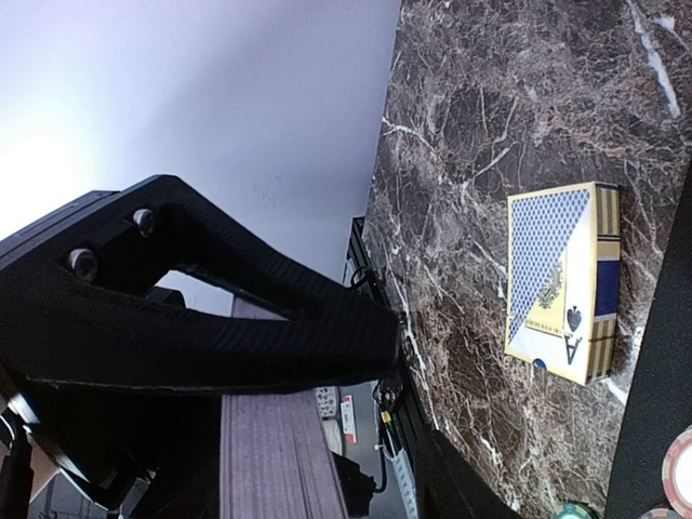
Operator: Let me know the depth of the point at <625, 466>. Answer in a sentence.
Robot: As far as I can tell, the point at <625, 466> is 11.5 centimetres from the camera.
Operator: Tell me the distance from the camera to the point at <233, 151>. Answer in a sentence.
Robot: Seen from the camera, the point at <233, 151> lies at a depth of 49.5 centimetres.
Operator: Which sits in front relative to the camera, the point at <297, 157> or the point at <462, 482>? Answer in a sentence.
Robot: The nearer to the camera, of the point at <297, 157> and the point at <462, 482>, is the point at <462, 482>.
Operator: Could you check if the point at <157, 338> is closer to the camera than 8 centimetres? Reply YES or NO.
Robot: YES.
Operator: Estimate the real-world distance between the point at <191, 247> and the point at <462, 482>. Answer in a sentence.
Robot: The distance of the point at <191, 247> from the point at <462, 482> is about 8.3 centimetres.
